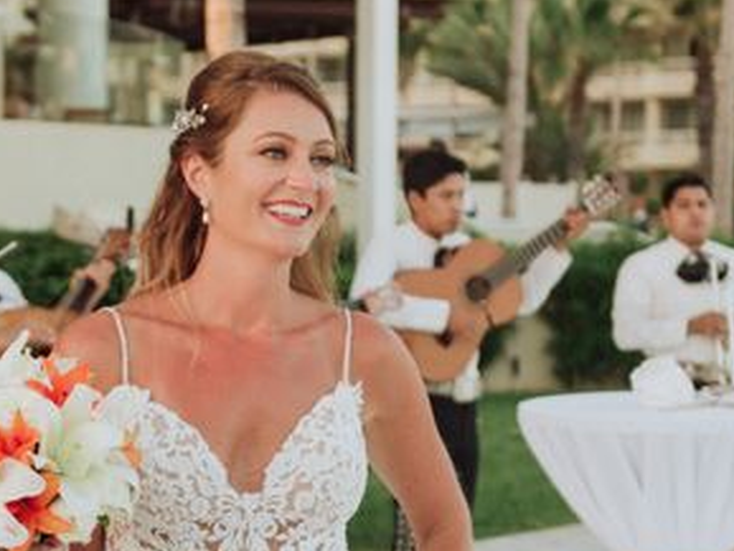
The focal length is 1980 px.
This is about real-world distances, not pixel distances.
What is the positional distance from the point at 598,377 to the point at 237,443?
1964cm

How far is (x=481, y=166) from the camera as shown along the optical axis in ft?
177

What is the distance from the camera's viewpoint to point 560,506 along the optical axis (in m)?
14.0

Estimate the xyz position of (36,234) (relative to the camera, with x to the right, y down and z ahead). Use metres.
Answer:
(-2.36, -0.29, 14.07)

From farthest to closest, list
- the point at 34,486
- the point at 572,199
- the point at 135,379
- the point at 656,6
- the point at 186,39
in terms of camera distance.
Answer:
the point at 656,6, the point at 572,199, the point at 186,39, the point at 135,379, the point at 34,486

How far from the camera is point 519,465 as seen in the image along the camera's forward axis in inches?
624

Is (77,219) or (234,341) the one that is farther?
(77,219)

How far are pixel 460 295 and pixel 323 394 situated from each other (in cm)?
495

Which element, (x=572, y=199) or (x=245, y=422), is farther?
(x=572, y=199)

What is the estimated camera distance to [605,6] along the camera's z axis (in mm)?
53557

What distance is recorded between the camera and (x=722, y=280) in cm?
899

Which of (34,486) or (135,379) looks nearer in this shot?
(34,486)

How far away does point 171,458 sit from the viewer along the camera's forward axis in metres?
3.16

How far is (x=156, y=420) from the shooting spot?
3179 millimetres

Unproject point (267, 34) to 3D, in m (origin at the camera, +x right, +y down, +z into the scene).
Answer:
(-1.49, -3.63, 30.00)

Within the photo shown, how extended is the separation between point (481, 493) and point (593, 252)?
345 inches

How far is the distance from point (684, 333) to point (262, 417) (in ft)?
19.4

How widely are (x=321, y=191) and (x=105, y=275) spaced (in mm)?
3504

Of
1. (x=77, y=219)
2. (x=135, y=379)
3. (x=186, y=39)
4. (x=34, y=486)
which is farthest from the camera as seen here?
(x=186, y=39)

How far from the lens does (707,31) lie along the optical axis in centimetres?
5229

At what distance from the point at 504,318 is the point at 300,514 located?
5176mm

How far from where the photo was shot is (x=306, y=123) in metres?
3.23

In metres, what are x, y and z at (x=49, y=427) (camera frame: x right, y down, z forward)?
(-0.44, 0.21, 2.74)
